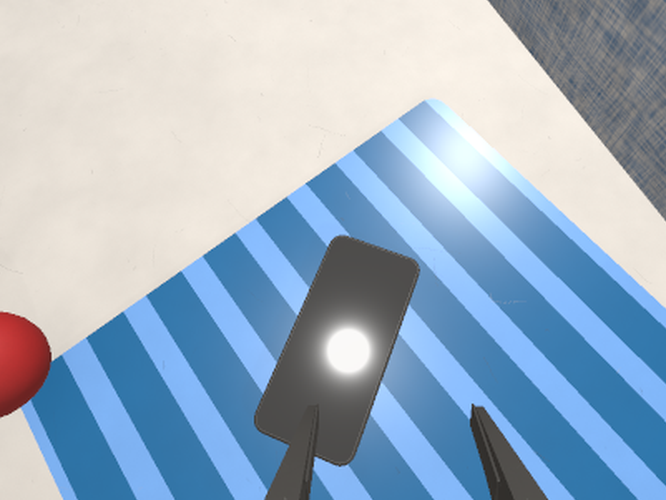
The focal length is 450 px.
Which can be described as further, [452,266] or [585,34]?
[585,34]

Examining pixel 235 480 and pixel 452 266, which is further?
pixel 452 266

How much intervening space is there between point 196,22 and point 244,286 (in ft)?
0.888

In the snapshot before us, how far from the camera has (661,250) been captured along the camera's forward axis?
31.5 centimetres

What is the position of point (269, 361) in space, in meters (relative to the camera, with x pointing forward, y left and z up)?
(0.317, 0.042, -0.075)

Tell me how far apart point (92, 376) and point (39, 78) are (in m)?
0.282

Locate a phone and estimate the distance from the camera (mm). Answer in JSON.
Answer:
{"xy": [339, 348], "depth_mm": 307}

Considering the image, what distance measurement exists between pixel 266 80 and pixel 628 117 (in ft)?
1.781

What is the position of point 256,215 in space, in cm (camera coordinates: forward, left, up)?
(35.9, 5.9, 2.8)

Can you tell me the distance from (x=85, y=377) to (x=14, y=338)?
5.6cm

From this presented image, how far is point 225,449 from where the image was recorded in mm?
302

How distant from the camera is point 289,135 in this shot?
38.1cm

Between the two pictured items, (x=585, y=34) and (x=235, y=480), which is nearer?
(x=235, y=480)

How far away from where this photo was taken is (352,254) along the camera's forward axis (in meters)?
0.328

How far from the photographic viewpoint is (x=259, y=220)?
1.162 feet

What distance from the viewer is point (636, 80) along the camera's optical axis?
0.584 metres

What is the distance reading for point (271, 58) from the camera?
0.411 meters

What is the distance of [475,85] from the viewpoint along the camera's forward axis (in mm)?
379
